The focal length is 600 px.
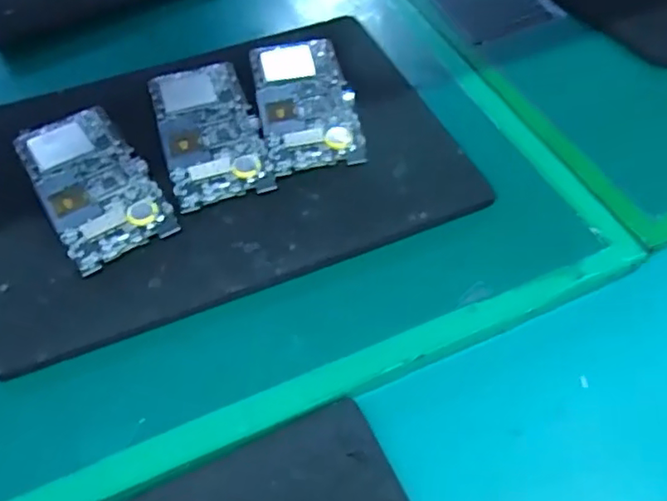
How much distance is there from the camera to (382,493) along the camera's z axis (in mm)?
331

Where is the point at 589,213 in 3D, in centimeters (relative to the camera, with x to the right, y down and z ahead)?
(18.3, -2.6, 42.9)

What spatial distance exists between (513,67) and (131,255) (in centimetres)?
36.2

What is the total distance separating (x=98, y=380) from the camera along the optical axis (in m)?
0.362

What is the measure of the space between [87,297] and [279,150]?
0.170 meters

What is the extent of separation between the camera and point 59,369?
36.6cm

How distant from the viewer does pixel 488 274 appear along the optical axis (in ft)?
1.321

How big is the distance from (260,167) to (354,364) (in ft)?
0.534

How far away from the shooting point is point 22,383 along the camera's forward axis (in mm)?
366

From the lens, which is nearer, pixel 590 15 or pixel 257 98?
pixel 257 98

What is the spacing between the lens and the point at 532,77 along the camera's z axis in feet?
1.711

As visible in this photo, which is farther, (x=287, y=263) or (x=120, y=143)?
(x=120, y=143)

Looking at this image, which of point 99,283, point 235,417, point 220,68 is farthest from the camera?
point 220,68

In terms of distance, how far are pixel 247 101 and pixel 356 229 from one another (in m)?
0.151

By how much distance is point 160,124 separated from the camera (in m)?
0.468

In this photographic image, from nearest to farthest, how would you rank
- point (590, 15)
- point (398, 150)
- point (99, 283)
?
point (99, 283) < point (398, 150) < point (590, 15)

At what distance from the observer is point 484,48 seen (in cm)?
54.4

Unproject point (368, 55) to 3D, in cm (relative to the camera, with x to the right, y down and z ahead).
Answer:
(3.1, -17.4, 53.4)

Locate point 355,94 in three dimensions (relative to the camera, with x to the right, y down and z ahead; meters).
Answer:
(0.018, -0.127, 0.489)

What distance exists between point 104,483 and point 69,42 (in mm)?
416

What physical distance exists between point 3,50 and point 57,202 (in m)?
0.237

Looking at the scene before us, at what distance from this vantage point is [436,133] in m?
0.465

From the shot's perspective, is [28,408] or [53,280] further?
[53,280]
